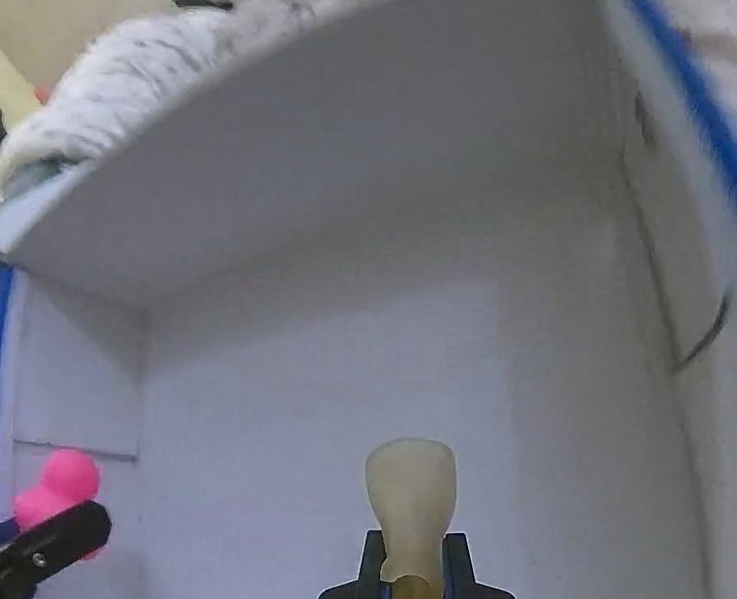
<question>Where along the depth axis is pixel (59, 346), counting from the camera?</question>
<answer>Around 27.5 centimetres</answer>
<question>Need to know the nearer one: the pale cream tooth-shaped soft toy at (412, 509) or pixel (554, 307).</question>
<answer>The pale cream tooth-shaped soft toy at (412, 509)</answer>
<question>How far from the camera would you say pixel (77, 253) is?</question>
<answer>Around 27.3 centimetres</answer>
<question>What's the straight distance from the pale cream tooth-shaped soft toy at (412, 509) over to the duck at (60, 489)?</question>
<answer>Around 15.6 centimetres</answer>
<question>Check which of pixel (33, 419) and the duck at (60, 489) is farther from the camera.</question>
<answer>Pixel (33, 419)</answer>
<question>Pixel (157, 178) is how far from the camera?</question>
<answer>Around 23.1 centimetres</answer>
